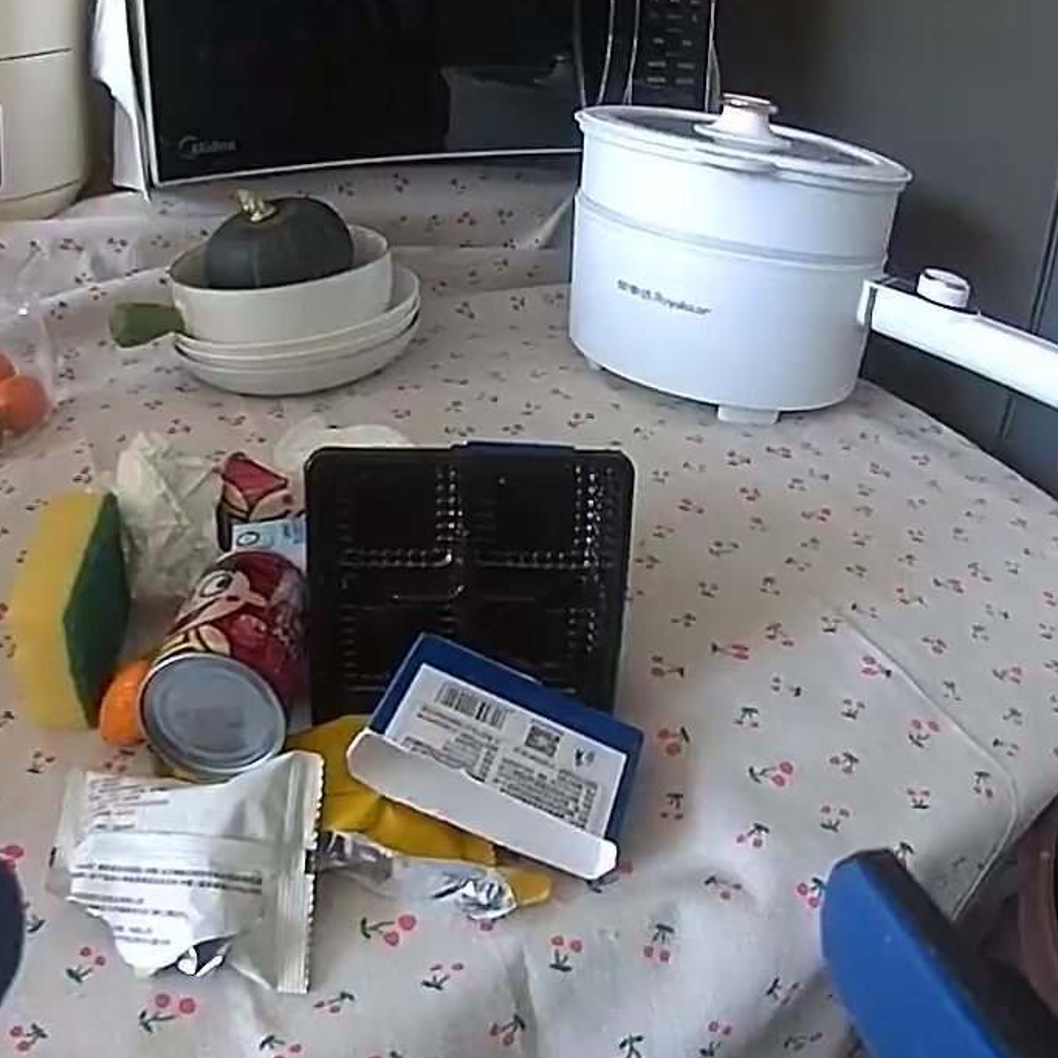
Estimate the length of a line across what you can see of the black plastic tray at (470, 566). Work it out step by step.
True size ≈ 11.8 cm
Edges: (307, 586), (630, 570)
Size in pixels = sqrt((630 - 307)^2 + (586 - 570)^2) = 323 px
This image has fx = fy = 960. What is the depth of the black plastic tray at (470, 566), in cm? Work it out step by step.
Depth = focal length * true size / size in pixels = 960 * 11.8 / 323 = 35.1 cm
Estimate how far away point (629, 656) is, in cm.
39.4
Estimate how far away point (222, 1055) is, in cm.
25.4
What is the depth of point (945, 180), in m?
0.655
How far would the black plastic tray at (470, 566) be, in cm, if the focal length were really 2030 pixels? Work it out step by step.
Depth = focal length * true size / size in pixels = 2030 * 11.8 / 323 = 74.2 cm
